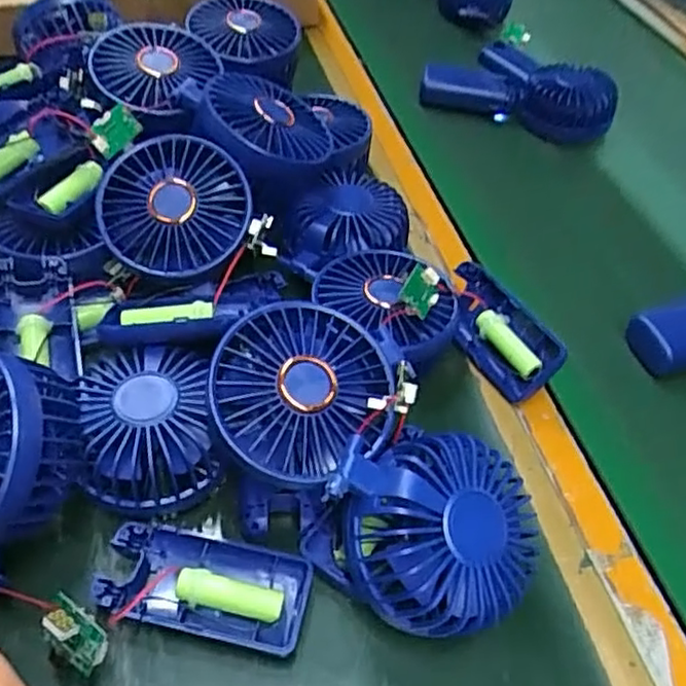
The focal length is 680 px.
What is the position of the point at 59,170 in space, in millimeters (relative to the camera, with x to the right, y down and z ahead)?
(-175, -106, 422)

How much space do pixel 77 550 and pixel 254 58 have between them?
0.380 m

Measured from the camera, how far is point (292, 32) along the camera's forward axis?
551 mm

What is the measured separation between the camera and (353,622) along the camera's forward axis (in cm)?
31.2

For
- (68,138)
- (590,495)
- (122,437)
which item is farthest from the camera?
(68,138)

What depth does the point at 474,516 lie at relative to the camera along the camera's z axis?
295 millimetres

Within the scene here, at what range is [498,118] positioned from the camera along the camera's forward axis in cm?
67.4

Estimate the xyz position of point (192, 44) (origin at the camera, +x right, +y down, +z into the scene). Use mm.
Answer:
(-107, -212, 488)

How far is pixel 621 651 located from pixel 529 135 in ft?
1.602

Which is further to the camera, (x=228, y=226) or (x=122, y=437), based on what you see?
(x=228, y=226)

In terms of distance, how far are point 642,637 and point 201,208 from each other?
325mm

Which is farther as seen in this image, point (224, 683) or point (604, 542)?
point (604, 542)

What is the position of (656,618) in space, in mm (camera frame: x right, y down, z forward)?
(151, 132, 326)

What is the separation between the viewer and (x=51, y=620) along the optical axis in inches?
10.53

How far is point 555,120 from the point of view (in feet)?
2.112

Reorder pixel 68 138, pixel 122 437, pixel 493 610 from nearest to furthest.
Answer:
pixel 493 610
pixel 122 437
pixel 68 138

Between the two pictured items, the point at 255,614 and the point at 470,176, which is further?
the point at 470,176

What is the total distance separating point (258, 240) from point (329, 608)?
21.0 centimetres

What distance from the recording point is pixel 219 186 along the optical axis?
1.326ft

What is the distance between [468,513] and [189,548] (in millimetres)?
133

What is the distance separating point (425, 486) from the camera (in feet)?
0.945

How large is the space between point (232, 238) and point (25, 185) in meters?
0.139

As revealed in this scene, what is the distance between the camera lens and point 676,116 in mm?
753
